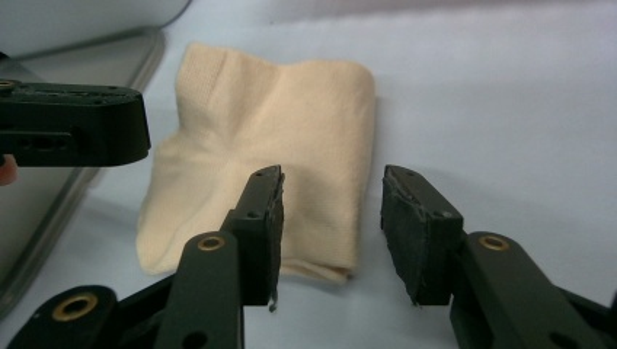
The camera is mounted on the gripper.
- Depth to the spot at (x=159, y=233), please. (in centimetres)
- 13 centimetres.
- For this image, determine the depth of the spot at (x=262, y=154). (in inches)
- 5 inches.
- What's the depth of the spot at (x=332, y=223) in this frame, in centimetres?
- 10 centimetres.
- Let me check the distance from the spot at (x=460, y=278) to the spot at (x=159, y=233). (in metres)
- 0.11 metres.
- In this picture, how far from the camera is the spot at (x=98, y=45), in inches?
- 11 inches.
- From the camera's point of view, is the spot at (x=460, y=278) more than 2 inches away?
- Yes.
